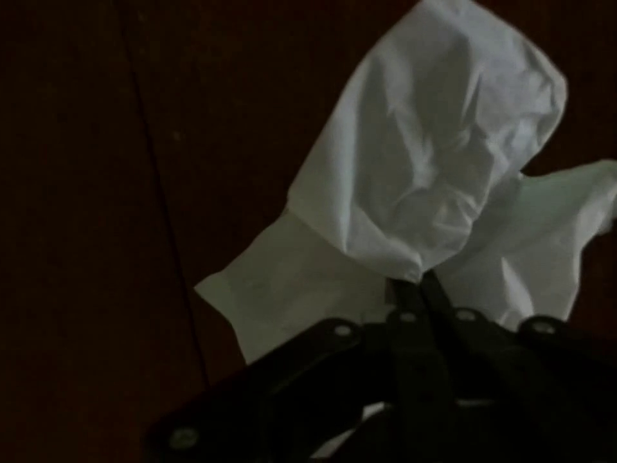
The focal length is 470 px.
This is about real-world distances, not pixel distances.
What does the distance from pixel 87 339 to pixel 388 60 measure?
0.186m

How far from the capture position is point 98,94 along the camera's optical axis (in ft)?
0.686

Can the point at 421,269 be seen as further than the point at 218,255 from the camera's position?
No

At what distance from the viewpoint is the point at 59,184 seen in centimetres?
21.6

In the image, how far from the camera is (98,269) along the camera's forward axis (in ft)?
0.727

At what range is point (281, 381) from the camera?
3.93 inches

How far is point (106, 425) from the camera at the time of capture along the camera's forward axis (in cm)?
23.4

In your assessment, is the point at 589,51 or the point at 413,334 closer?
the point at 413,334

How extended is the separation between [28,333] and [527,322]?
219 millimetres

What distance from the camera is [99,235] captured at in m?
0.219

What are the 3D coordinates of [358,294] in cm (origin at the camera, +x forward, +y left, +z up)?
(15.7, -1.7, -2.1)

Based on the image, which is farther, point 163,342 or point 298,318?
point 163,342

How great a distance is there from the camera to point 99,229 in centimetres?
21.9

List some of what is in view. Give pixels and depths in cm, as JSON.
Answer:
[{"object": "white napkin", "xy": [428, 141], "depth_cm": 14.2}, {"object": "worktop", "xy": [54, 226], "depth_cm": 21.9}]

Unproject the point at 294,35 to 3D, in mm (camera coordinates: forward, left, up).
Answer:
(202, 6, 83)

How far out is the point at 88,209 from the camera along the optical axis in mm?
217

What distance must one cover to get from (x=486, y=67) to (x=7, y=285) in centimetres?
22.3

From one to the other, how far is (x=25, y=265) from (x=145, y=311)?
0.191 ft
